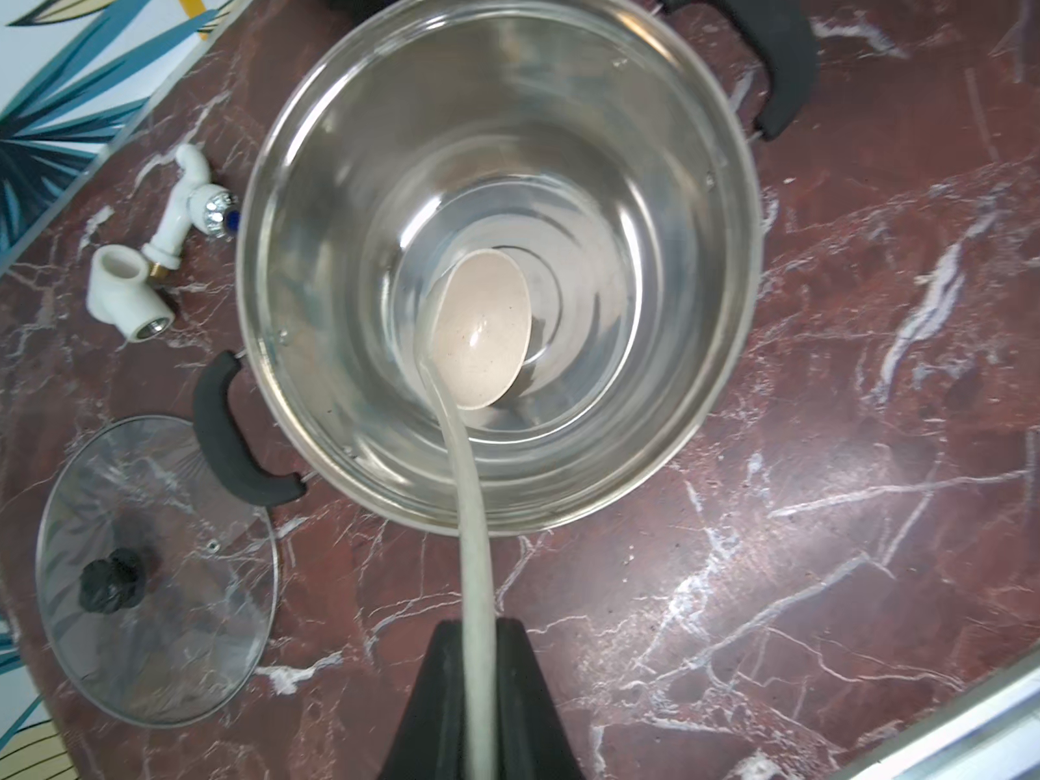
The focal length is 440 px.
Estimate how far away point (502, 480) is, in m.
0.255
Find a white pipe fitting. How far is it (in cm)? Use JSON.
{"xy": [124, 301], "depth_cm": 34.6}
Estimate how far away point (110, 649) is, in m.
0.382
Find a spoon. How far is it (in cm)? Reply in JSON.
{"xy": [471, 339], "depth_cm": 26.1}
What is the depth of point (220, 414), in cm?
22.9
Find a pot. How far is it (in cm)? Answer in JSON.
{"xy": [532, 128], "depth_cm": 28.1}
